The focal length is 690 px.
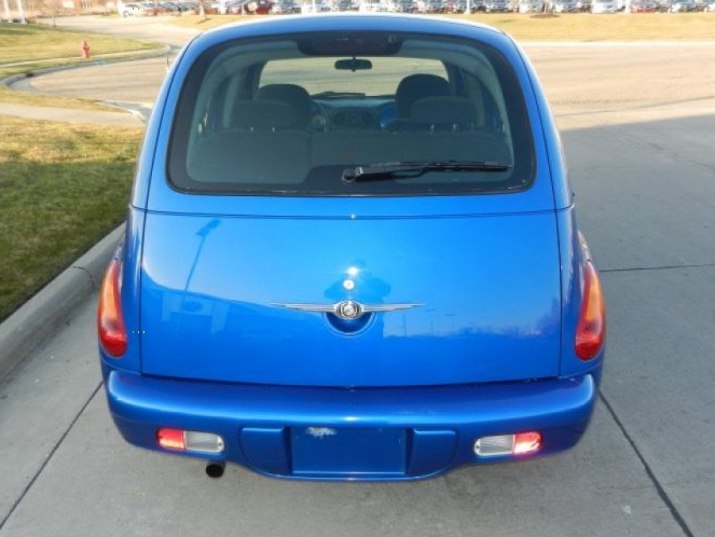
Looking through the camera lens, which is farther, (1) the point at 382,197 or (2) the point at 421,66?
(2) the point at 421,66

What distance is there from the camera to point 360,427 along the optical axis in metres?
2.12

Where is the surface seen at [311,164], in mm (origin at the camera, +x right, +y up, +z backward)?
(-161, 360, -2388)

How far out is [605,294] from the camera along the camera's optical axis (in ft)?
14.7

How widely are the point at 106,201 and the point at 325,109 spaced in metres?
2.72

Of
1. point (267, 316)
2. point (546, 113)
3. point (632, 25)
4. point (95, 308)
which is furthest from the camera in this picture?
point (632, 25)

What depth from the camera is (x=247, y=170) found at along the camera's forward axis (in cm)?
238

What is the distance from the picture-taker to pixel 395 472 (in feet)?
7.30

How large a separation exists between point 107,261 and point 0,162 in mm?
3529

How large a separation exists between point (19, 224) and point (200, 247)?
3.92 meters

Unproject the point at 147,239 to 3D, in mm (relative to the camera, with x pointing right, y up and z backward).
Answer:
(-685, 93, -2235)

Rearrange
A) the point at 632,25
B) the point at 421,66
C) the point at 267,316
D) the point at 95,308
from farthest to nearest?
the point at 632,25
the point at 421,66
the point at 95,308
the point at 267,316

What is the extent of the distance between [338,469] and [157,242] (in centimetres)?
94

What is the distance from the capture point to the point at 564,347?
2.22m

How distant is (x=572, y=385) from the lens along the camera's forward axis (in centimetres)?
226

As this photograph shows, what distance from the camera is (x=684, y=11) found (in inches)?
2206

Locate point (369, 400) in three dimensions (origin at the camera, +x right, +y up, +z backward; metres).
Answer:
(0.04, -0.42, -2.16)

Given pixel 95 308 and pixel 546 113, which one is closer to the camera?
pixel 546 113

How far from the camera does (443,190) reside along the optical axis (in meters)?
2.28

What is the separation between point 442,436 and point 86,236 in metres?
3.99

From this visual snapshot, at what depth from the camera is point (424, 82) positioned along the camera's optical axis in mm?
3160

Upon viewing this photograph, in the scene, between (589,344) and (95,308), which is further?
(95,308)

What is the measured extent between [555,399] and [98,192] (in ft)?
17.5
